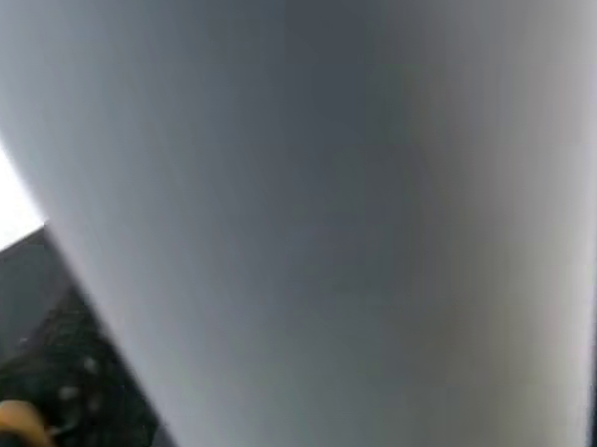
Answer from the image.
**Question:** Estimate the real-world distance between the spot at pixel (x=581, y=117) and the spot at pixel (x=410, y=152).
**Answer:** ~1.8 cm

**Question:** Estimate the real-world distance between the spot at pixel (x=109, y=201) and the spot at pixel (x=201, y=231).
**Answer:** ~1.0 cm

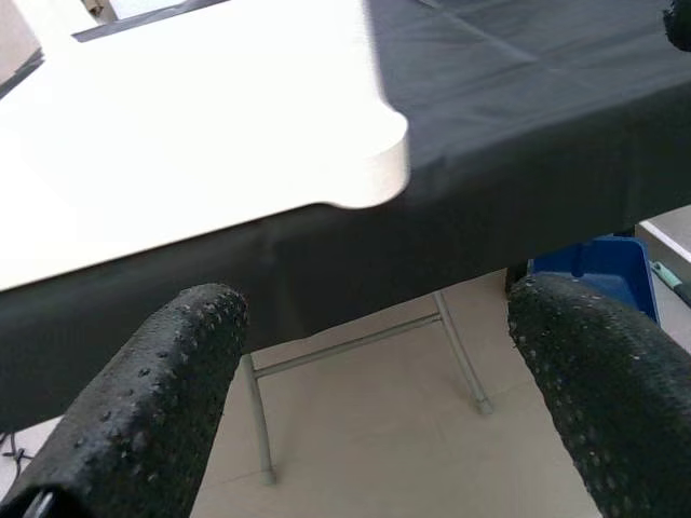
**Question:** Estimate the real-world distance between the spot at pixel (x=617, y=137) and the spot at pixel (x=144, y=343).
**Answer:** ~29.3 cm

**Question:** Estimate the real-world distance between the spot at pixel (x=561, y=50) and the spot at pixel (x=546, y=318).
**Answer:** ~36.0 cm

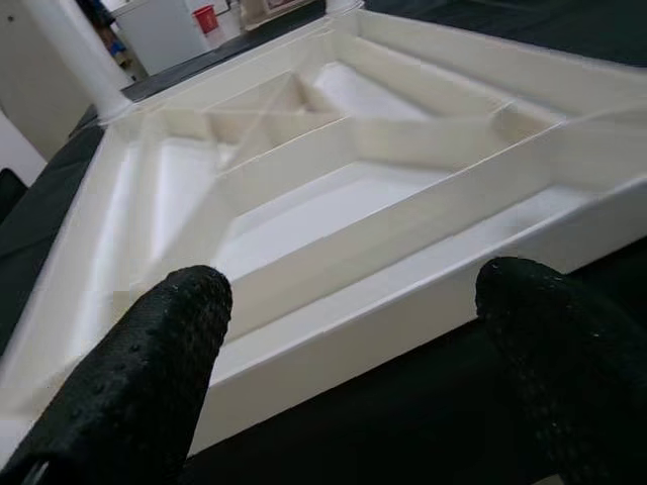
**Question:** Estimate the real-world distance between the spot at pixel (x=591, y=345) and the spot at pixel (x=196, y=407).
**Answer:** ~6.8 cm

**Question:** Estimate the real-world distance between the spot at pixel (x=336, y=388) and the spot at pixel (x=591, y=460).
**Answer:** ~9.2 cm

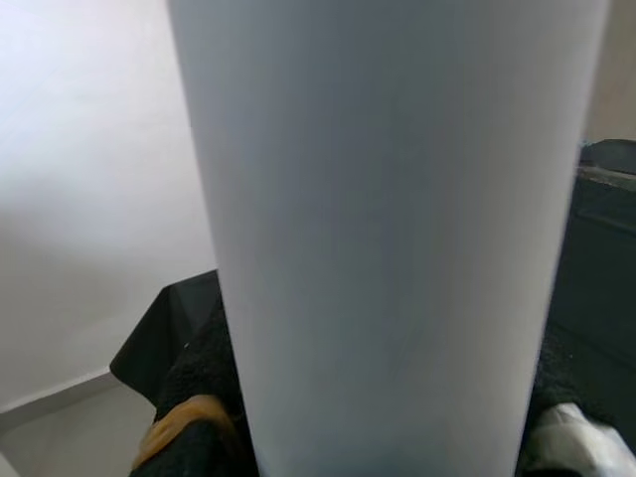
**Question:** Estimate the real-world distance between the spot at pixel (x=415, y=141) and the spot at pixel (x=203, y=358).
**Answer:** ~4.7 cm

**Question:** Estimate the real-world distance between the spot at pixel (x=418, y=254) and the spot at pixel (x=319, y=321).
**Answer:** ~1.5 cm

